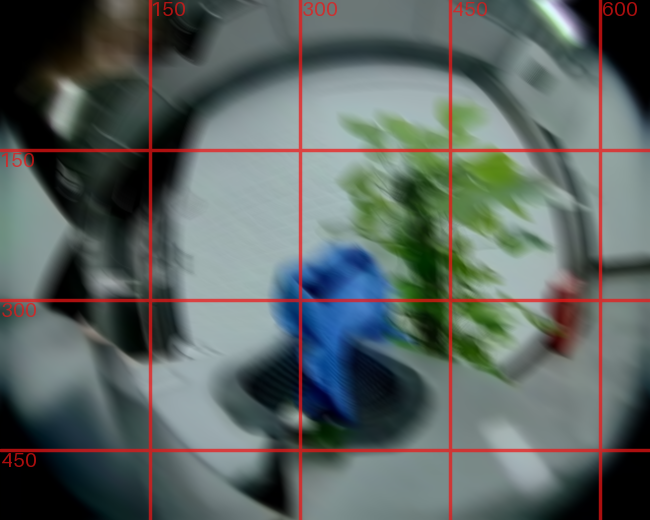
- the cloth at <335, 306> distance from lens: 10.1 cm
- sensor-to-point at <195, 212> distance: 94.6 cm
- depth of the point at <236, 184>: 91.1 cm
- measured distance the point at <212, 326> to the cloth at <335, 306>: 117.3 cm
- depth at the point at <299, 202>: 83.9 cm
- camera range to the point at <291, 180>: 85.7 cm
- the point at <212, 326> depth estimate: 86.1 cm
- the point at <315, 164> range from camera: 84.7 cm
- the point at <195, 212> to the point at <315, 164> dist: 97.6 cm
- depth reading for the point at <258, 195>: 87.8 cm
